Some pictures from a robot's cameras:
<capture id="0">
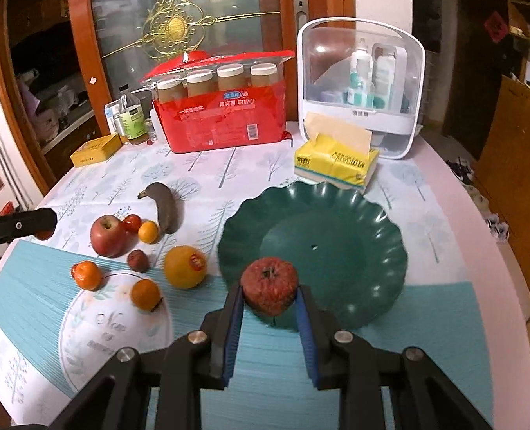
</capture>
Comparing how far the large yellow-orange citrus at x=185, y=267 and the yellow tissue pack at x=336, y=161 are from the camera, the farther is the yellow tissue pack.
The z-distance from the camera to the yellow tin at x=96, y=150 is 0.581 metres.
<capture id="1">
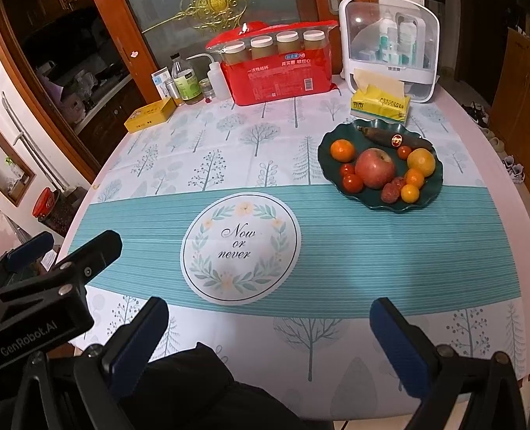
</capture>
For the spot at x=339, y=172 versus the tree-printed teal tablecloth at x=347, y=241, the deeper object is the spot at x=339, y=172.
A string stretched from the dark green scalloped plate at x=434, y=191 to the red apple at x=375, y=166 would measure 0.116 metres.
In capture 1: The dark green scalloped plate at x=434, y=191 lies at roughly 0.323 metres from the camera.
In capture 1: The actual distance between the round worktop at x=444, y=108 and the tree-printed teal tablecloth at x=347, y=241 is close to 0.534 metres.
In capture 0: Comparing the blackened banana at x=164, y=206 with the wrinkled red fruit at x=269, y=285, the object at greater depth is the blackened banana.
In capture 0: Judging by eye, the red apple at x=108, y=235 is 0.298 metres from the camera.
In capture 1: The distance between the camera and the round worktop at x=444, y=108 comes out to 0.482 metres.
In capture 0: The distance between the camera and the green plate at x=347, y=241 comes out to 0.304 metres.
